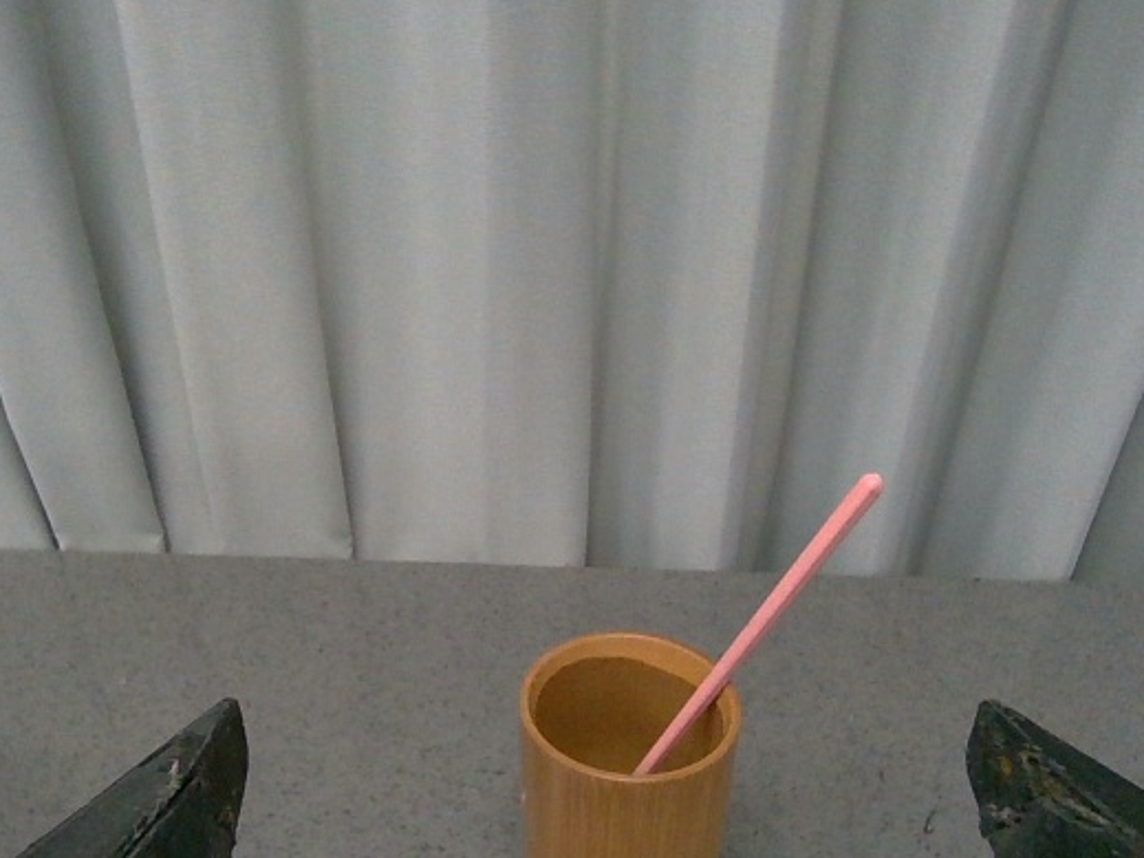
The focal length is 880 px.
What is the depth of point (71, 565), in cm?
63.7
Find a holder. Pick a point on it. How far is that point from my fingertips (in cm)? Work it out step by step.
Where the fingertips would meet: at (587, 724), depth ≈ 10.0 cm
Holder: at (624, 814), depth ≈ 30.3 cm
Forward = object depth − fingertip depth = 30.3 − 10.0 = 20.3 cm
Right of the fingertips ≈ 2.9 cm
Down from the fingertips ≈ 7.7 cm
Distance = √(forward² + right² + down²) = √(20.3² + 2.9² + 7.7²) = 21.9 cm
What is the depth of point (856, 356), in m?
0.59
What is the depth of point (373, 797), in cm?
45.5
